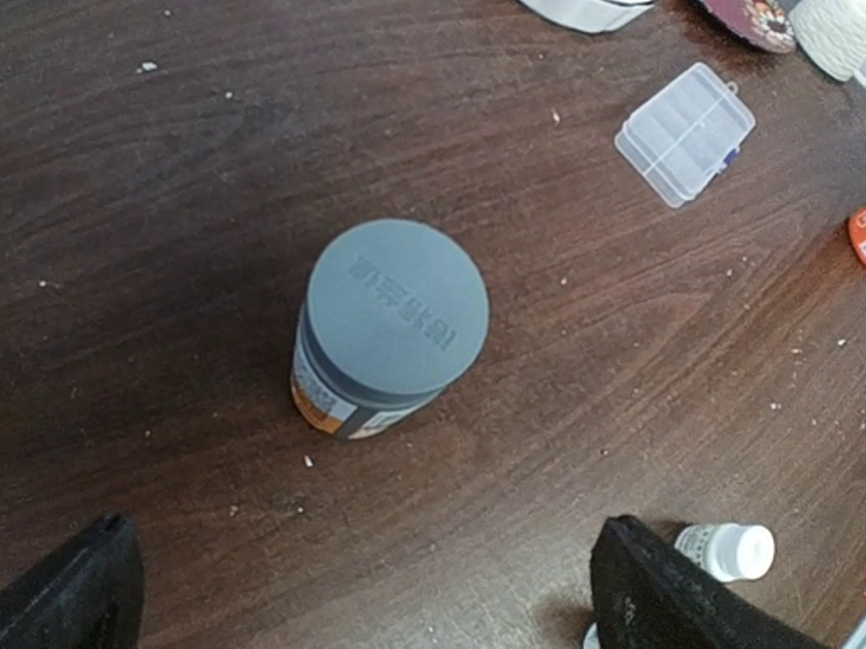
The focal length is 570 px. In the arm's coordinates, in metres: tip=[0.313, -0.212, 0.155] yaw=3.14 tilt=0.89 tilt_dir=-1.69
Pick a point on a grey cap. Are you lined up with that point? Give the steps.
Grey cap: pixel (399, 308)
Spot straight below the gripper: (318, 534)
Gap right in the picture ~ 0.014 m
Gap up in the picture ~ 0.062 m
Picture right, in the arm's axes = (cos(yaw), sin(yaw)) = (cos(3.14), sin(3.14)) = (-1.000, 0.002)
Picture up, in the arm's axes = (-sin(yaw), cos(yaw)) = (-0.002, -1.000)
Move = gap right * picture right + gap up * picture up = 0.014 * (-1.000, 0.002) + 0.062 * (-0.002, -1.000) = (-0.014, -0.062) m
Target = tip + move = (0.313, -0.212) + (-0.014, -0.062) = (0.299, -0.274) m
Distance to move = sqrt((-0.014)**2 + (-0.062)**2) = 0.064 m
Lined up (within 0.02 m)? 0.064 >= 0.02, so no
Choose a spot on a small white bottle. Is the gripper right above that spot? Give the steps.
Small white bottle: pixel (735, 552)
Spot straight below the gripper: (318, 534)
Gap right in the picture ~ 0.183 m
Gap up in the picture ~ -0.025 m
Picture right, in the arm's axes = (cos(yaw), sin(yaw)) = (cos(3.14), sin(3.14)) = (-1.000, 0.002)
Picture up, in the arm's axes = (-sin(yaw), cos(yaw)) = (-0.002, -1.000)
Move = gap right * picture right + gap up * picture up = 0.183 * (-1.000, 0.002) + (-0.025) * (-0.002, -1.000) = (-0.183, 0.025) m
Target = tip + move = (0.313, -0.212) + (-0.183, 0.025) = (0.130, -0.187) m
Distance to move = sqrt((-0.183)**2 + 0.025**2) = 0.185 m
Lined up (within 0.02 m)? 0.185 >= 0.02, so no
